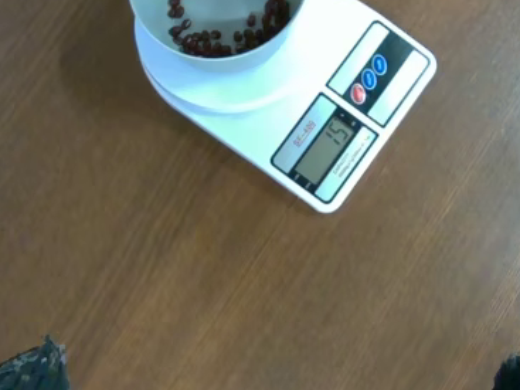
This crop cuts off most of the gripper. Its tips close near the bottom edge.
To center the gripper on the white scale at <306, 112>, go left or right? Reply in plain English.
To grasp the white scale at <306, 112>, the jaws have to slide right.

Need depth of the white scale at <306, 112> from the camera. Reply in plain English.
The range from the camera to the white scale at <306, 112> is 349 mm.

